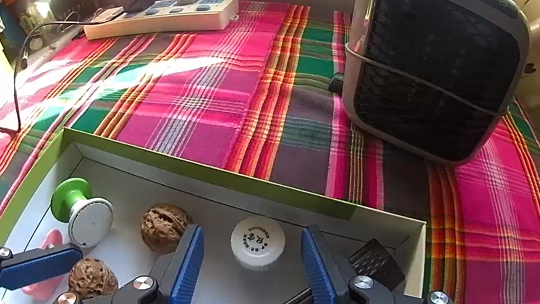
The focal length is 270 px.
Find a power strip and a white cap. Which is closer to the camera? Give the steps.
Power strip: at (212, 12), depth ≈ 28.9 cm
White cap: at (257, 240), depth ≈ 12.4 cm
Depths: 12.4 < 28.9
Answer: white cap
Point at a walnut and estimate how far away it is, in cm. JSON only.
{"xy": [164, 223], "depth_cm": 12.6}
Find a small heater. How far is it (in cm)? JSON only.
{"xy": [437, 45], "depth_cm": 10.7}
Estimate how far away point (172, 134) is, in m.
0.20
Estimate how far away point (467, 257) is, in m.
0.12
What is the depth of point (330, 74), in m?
0.24
